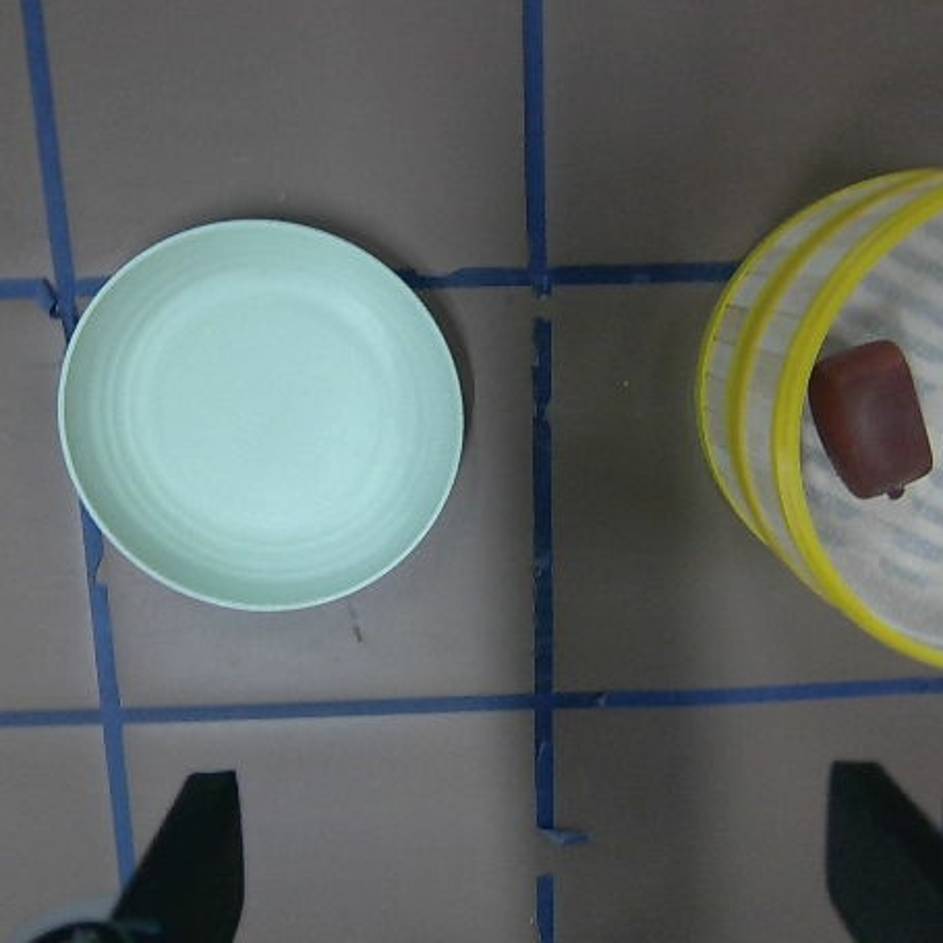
Q1. How far should you strafe to line up with the empty pale green plate at x=264, y=415?
A1. Left 11.3 centimetres.

Q2. Please estimate how far the empty pale green plate at x=264, y=415 lies ahead of the gripper tips along its pointing axis.
A2. 34.4 centimetres.

Q3. Based on the wrist camera, what up or down move of the end effector aligns it with the empty pale green plate at x=264, y=415?
A3. Up 3.6 centimetres.

